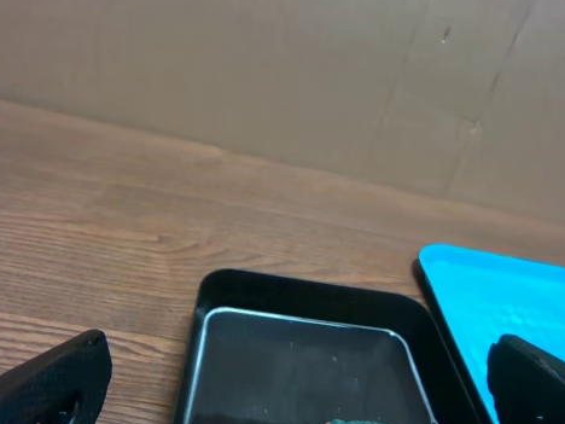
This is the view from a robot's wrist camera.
Along the depth axis, pixel <500, 65> lies beyond pixel <67, 233> by 18.0cm.
Between pixel <516, 69> and pixel <310, 411>, the more distant from the lens is pixel <516, 69>.
Pixel <374, 346> sits 32.5cm from the camera.
Between pixel <446, 277> and pixel <30, 96>, the object deeper in the scene is pixel <30, 96>.
The direct distance between pixel <446, 277> and pixel <310, 411> works out to 24.5cm.
A straight line from pixel <30, 96> to pixel <67, 233> would be 32.0cm long.
